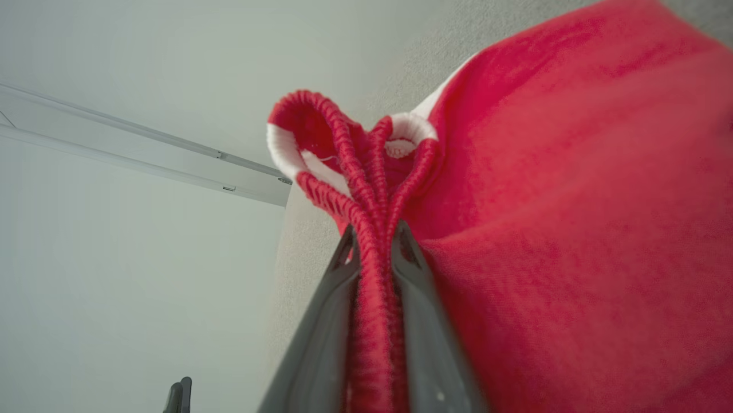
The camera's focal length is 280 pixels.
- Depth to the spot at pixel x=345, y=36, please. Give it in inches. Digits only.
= 25.1
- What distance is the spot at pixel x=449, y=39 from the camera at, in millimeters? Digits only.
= 284
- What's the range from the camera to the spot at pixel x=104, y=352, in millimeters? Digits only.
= 678
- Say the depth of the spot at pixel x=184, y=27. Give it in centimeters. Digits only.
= 65.9
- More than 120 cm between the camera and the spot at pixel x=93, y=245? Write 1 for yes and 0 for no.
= 0
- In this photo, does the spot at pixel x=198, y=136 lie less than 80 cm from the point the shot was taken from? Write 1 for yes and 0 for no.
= 0
